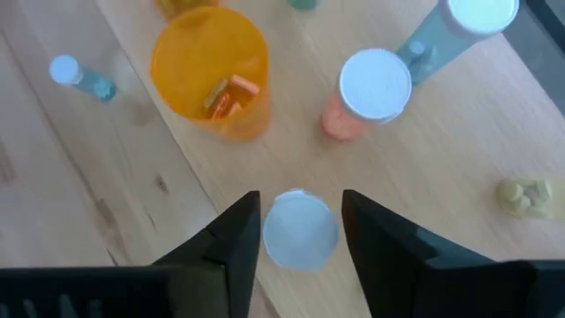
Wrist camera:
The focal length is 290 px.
Input: What distance separates the spot at pixel [158, 207] from the white-capped bottle near [300, 230]? Answer in cm. Leave out the unit.
Output: 25.3
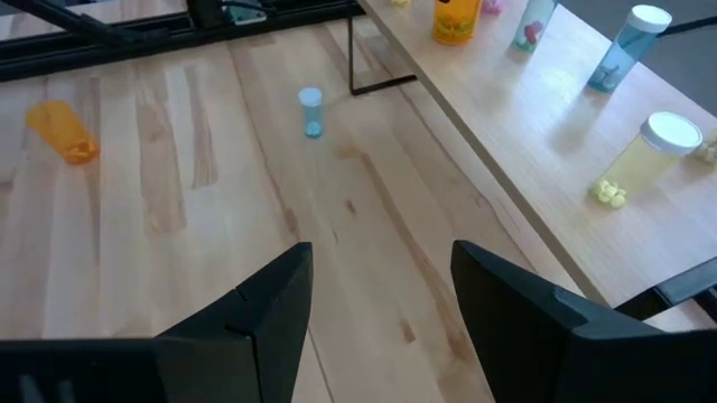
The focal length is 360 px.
Input: What distance separates the yellowish bottle near [657, 151] from the orange bottle near [62, 132]? Answer in cm. Leave out the unit.
Output: 53.8
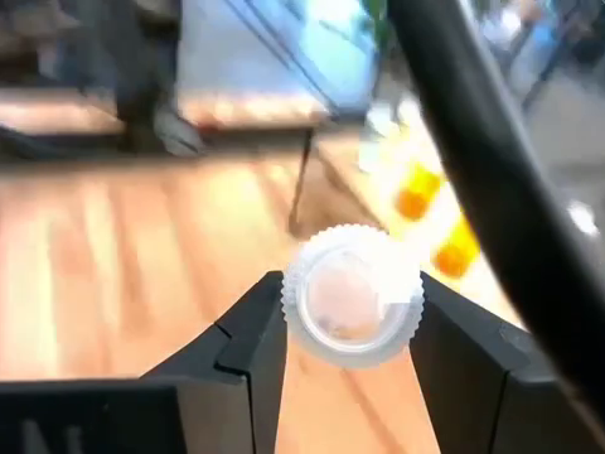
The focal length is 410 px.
Input: What distance separates the white-capped bottle near [349, 300] from the ribbed white cap near [349, 257]? Answer in cm. Leave out the unit.
Output: 0.9
